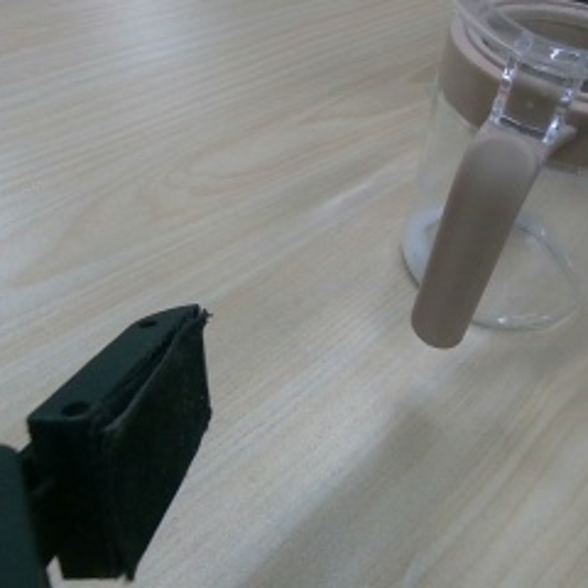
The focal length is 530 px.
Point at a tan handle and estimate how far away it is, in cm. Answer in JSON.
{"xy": [503, 162], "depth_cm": 12.4}
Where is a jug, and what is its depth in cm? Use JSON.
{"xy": [574, 96], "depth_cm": 12.1}
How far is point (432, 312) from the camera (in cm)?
15.5
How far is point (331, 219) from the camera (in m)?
0.234
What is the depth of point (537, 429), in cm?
17.7
